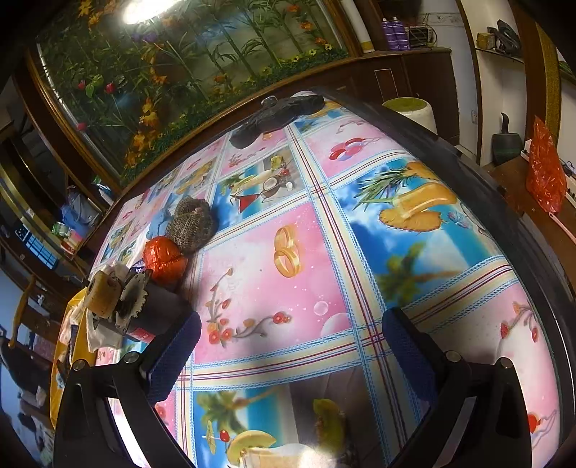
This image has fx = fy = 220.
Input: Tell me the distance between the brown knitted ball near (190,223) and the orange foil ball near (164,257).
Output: Around 46 mm.
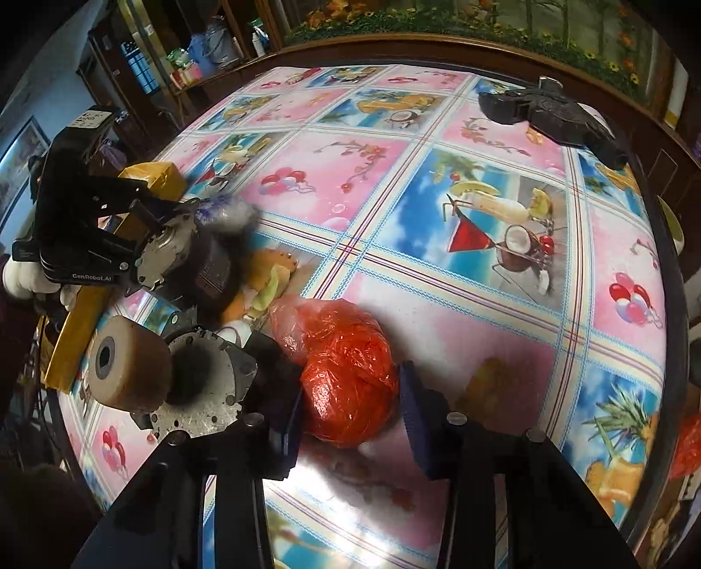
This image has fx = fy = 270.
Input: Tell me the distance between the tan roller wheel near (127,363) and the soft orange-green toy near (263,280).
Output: Around 91 mm.
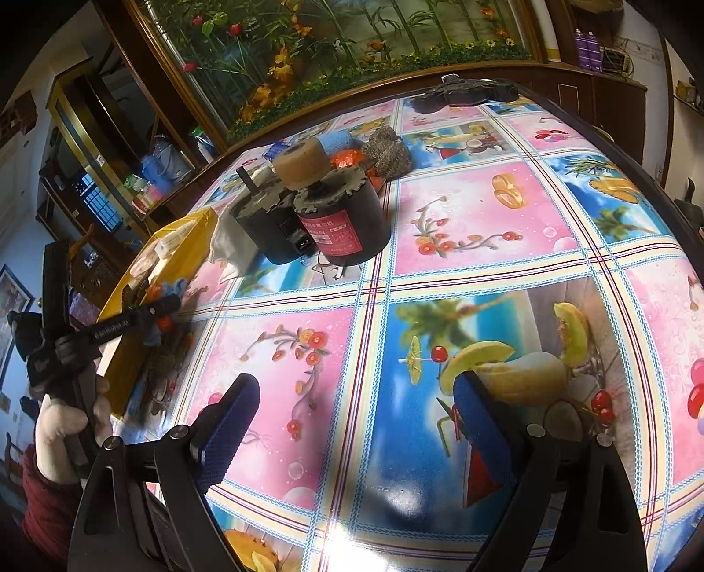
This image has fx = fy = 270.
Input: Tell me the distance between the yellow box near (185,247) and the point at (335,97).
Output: Around 1166 mm.
